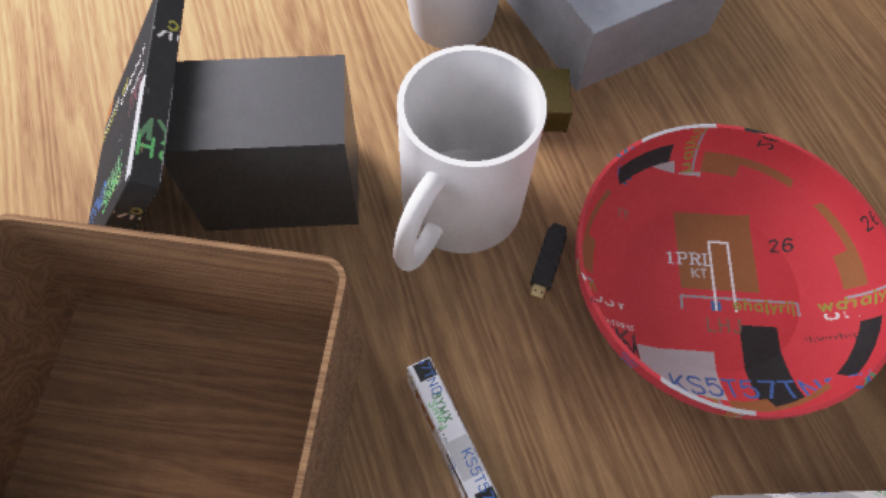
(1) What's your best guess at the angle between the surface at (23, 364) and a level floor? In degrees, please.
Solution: about 90°
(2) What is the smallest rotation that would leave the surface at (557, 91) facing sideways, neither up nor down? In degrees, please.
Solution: about 90°
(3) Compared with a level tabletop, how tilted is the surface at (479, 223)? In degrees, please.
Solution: about 90°
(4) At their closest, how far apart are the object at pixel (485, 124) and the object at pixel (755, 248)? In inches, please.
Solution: about 1.2 inches
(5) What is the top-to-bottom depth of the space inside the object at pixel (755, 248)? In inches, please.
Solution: about 1.5 inches
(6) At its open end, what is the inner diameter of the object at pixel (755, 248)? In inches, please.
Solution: about 6.0 inches
